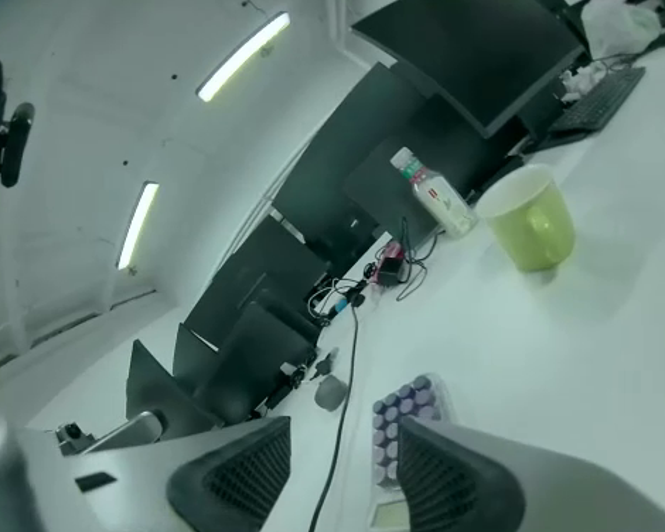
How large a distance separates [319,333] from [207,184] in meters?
3.251

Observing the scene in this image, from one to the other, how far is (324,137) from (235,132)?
2.893 metres

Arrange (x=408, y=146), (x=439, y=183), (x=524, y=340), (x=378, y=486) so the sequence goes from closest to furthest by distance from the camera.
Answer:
(x=378, y=486) < (x=524, y=340) < (x=439, y=183) < (x=408, y=146)

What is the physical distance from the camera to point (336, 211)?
2.482 feet

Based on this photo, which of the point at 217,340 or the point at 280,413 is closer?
the point at 280,413

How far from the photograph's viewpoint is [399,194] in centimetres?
49.3

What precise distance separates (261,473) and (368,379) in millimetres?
265

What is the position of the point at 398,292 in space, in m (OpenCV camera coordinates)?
(0.146, 0.055, 0.456)

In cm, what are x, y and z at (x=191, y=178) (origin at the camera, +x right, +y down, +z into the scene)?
(-198.1, -130.2, 276.6)

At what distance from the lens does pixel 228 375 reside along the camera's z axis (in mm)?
659

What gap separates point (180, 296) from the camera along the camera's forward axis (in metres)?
3.437

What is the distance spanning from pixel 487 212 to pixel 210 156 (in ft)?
11.592

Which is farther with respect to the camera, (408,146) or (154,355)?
(154,355)

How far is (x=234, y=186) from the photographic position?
2.930 m

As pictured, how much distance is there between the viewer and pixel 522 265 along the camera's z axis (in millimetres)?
193

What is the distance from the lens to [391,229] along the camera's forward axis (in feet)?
1.697

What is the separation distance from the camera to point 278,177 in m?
2.795

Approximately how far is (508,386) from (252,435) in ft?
0.633

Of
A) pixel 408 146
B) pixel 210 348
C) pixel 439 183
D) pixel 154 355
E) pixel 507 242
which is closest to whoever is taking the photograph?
pixel 507 242

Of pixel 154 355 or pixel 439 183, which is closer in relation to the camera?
pixel 439 183

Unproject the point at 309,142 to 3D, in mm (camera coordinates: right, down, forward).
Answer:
(-310, -1613, 2684)

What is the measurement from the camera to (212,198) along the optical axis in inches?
117.08

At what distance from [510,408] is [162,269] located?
14.733 feet
